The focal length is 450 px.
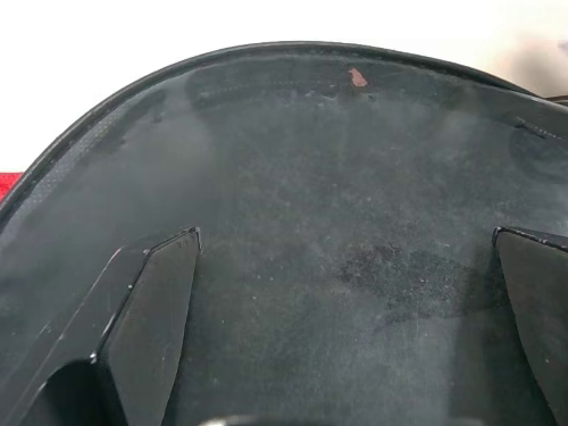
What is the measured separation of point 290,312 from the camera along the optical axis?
0.330ft

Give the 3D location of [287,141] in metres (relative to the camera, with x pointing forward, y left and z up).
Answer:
(0.126, -0.001, 0.020)

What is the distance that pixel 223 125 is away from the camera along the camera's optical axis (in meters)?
0.128

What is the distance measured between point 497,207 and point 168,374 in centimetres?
8.8

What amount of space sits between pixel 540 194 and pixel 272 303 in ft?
0.252

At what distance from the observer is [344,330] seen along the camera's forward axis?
0.098 meters

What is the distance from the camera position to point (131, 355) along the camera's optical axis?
2.59 inches

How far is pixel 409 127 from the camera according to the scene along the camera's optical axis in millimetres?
129

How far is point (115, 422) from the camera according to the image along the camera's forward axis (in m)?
0.064

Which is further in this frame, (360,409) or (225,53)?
(225,53)

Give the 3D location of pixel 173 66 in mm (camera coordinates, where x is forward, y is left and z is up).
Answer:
(134, 33, 44)

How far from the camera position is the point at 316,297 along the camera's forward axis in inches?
4.02

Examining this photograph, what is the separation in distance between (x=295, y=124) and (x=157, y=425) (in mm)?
85

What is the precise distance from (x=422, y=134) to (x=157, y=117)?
0.076 m

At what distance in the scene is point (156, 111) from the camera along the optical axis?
128 millimetres

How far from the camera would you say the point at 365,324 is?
98 mm

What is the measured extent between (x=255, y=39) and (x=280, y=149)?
7.2 centimetres

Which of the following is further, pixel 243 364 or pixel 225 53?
pixel 225 53

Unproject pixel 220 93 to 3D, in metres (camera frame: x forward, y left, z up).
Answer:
(0.133, 0.019, 0.035)

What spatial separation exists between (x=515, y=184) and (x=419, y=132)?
30 millimetres
